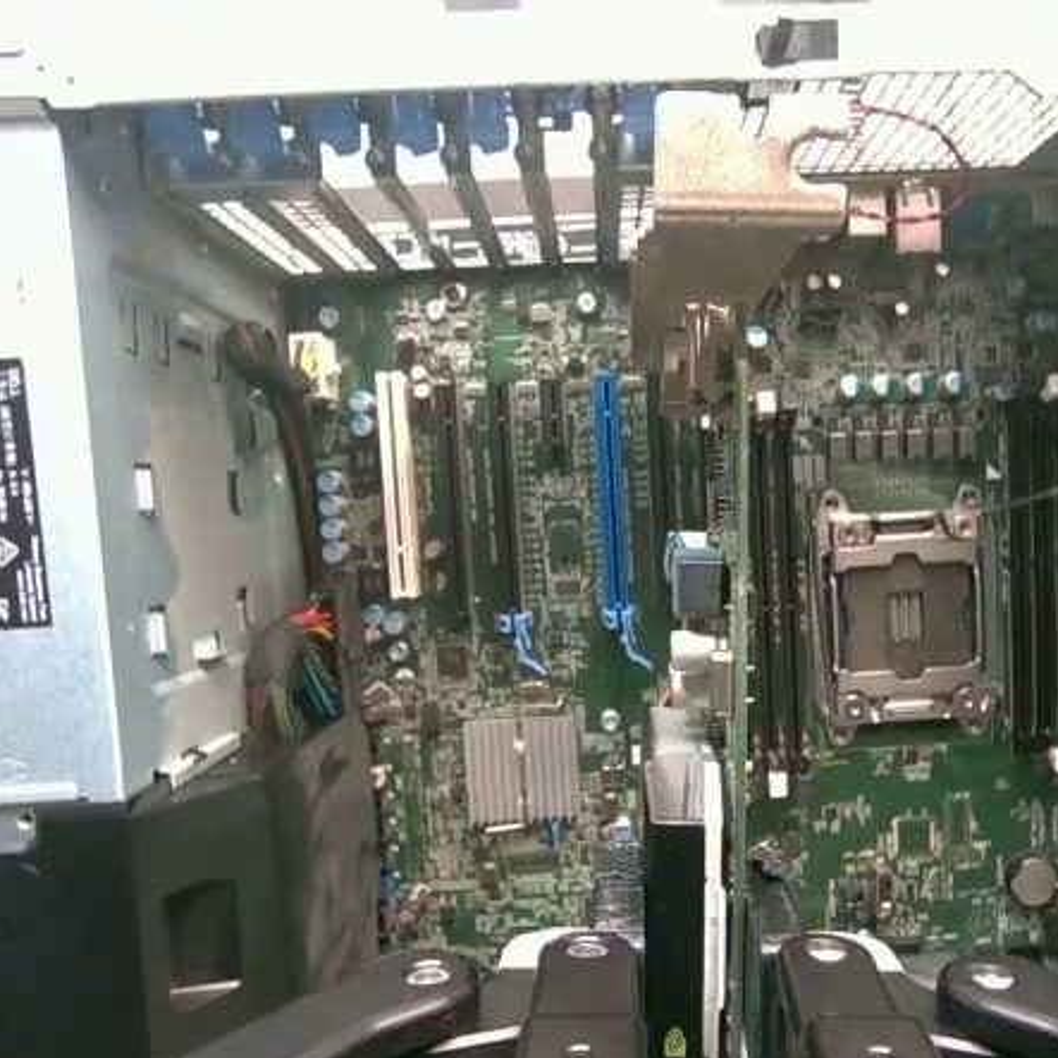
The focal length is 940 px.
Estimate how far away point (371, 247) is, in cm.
32.5
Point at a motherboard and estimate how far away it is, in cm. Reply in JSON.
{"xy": [529, 524], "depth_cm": 37.2}
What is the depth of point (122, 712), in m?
0.231
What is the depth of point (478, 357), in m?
0.368
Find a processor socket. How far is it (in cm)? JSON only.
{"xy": [903, 634], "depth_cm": 37.9}
